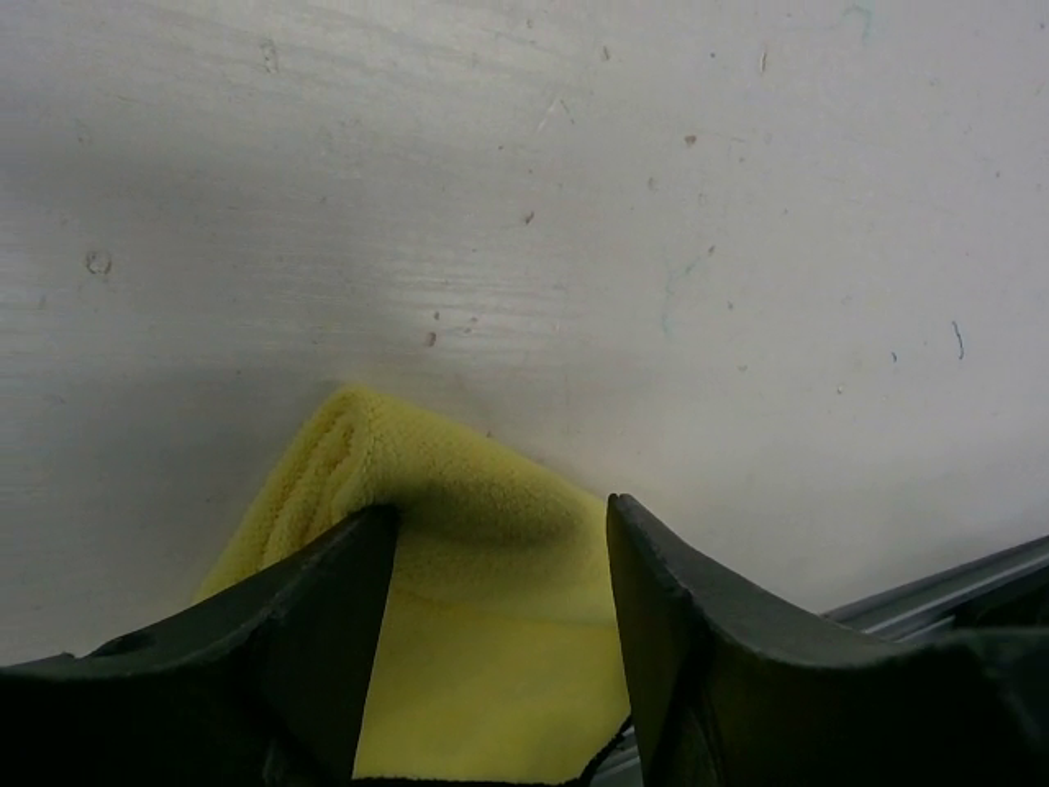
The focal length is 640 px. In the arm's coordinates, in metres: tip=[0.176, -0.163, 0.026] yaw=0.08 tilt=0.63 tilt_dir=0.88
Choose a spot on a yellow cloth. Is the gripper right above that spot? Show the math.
Yellow cloth: at (497, 687)
Where the gripper would land: (497, 501)
Error right in the image ≈ 0.003 m
Error up in the image ≈ -0.067 m
Image right, in the arm's axes = (cos(yaw), sin(yaw)) = (cos(0.08), sin(0.08)) = (0.997, 0.080)
Image up, in the arm's axes = (-sin(yaw), cos(yaw)) = (-0.080, 0.997)
Move = error right × image right + error up × image up = 0.003 × (0.997, 0.080) + (-0.067) × (-0.080, 0.997) = (0.008, -0.067) m
New position = tip + move = (0.176, -0.163) + (0.008, -0.067) = (0.184, -0.230) m
Length of the move = √(0.008² + (-0.067)²) = 0.067 m
Lined up (within 0.02 m)? 0.067 ≥ 0.02, so no
